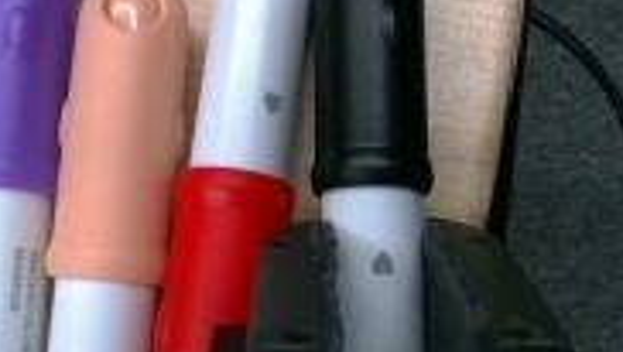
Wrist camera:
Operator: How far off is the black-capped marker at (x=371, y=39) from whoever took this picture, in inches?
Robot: Depth: 3.5 in.
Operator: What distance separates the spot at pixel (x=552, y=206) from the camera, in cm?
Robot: That's 76.6 cm.
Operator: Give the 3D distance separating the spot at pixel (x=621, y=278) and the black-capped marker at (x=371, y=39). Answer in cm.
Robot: approx 73.6 cm
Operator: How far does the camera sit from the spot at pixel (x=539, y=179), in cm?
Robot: Maybe 77.2 cm.
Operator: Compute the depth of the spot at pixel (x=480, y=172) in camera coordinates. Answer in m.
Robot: Looks like 0.118 m.
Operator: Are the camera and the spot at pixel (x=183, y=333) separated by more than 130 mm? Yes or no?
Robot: no
